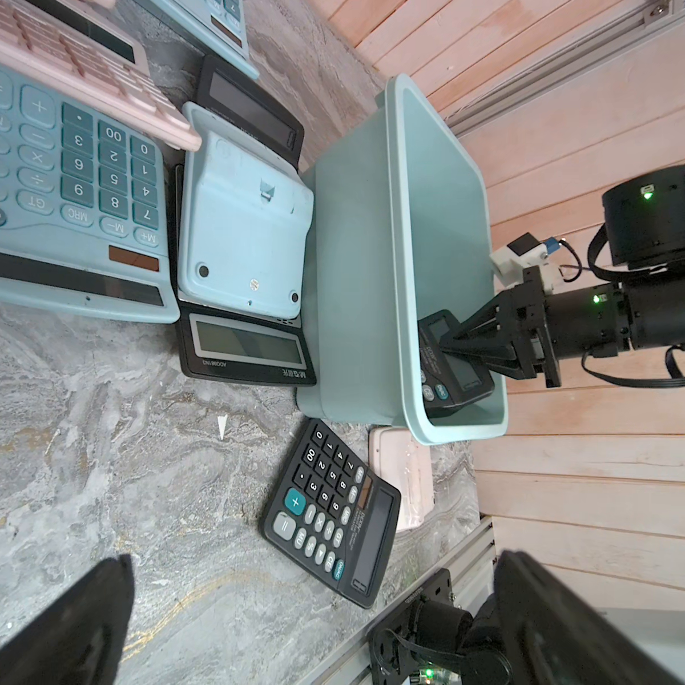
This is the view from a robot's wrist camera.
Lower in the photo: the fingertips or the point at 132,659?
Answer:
The point at 132,659 is lower in the photo.
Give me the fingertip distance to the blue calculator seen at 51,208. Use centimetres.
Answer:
The distance from the fingertips to the blue calculator seen at 51,208 is 23.5 centimetres.
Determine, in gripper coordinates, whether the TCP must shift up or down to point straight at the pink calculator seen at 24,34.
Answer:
For pointing at the pink calculator seen at 24,34, the required vertical shift in the gripper's own frame is up.
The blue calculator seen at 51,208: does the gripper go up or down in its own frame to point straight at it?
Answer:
In the gripper's own frame, the vertical direction toward the blue calculator seen at 51,208 is up.
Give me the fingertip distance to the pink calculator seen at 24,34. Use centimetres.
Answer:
The distance from the fingertips to the pink calculator seen at 24,34 is 25.3 centimetres.
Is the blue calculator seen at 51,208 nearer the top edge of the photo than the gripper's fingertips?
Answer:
Yes.
